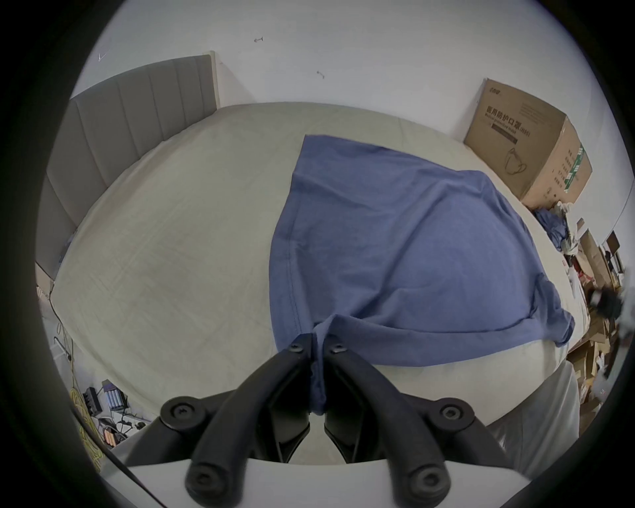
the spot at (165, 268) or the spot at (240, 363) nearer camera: The spot at (240, 363)
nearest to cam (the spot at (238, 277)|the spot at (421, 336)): The spot at (421, 336)
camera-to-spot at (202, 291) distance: 6.6 inches
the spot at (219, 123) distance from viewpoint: 20.9 inches
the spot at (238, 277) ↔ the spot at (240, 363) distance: 3.4 inches
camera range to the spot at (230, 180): 11.2 inches
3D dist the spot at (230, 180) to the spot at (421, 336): 13.8 inches
